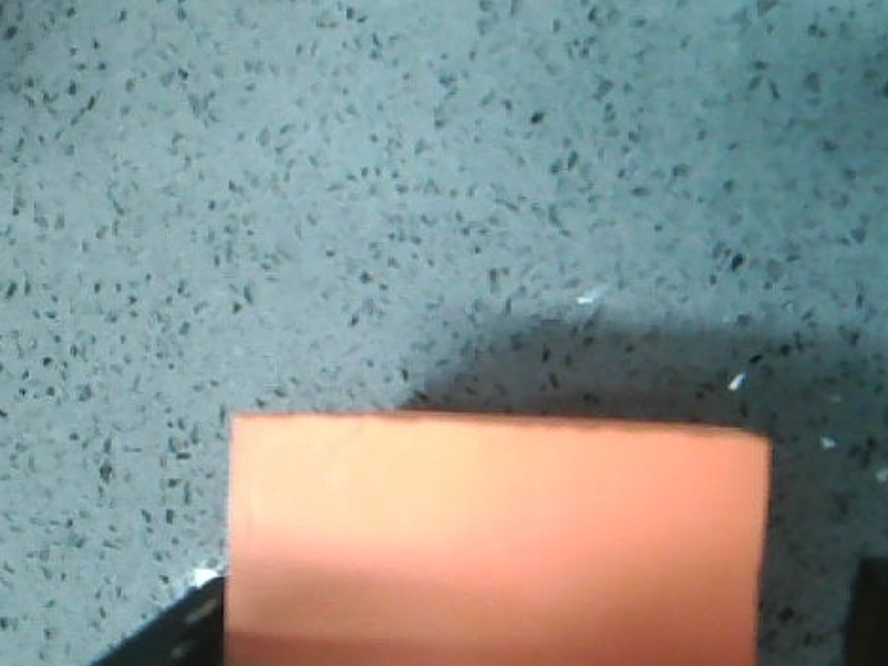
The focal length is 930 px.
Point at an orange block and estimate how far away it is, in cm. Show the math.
Position in the image: (491, 613)
Opposite edges: (228, 633), (754, 649)
Apparent size = sqrt((754 - 228)**2 + (649 - 633)**2) = 526 px
True size ~ 5.2 cm
Depth = focal length * true size / apparent size = 930 * 5.2 / 526 = 9.2 cm
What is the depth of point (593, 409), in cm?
15.7
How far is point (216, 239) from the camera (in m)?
0.17
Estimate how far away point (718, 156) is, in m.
0.16
